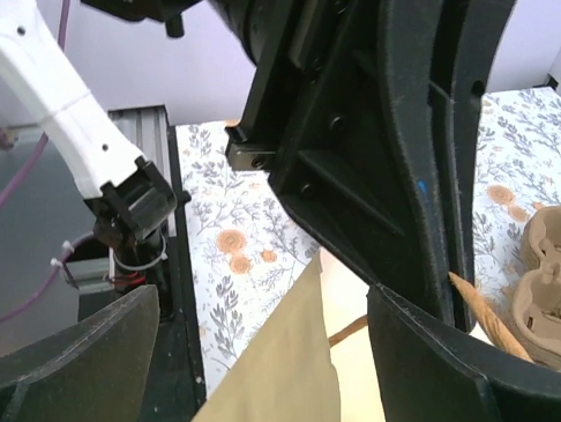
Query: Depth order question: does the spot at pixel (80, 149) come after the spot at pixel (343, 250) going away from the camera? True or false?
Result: True.
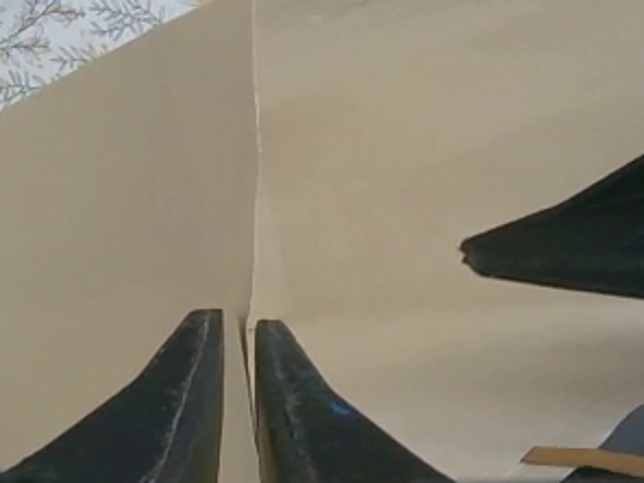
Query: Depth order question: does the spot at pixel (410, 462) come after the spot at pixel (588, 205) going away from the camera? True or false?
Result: False.
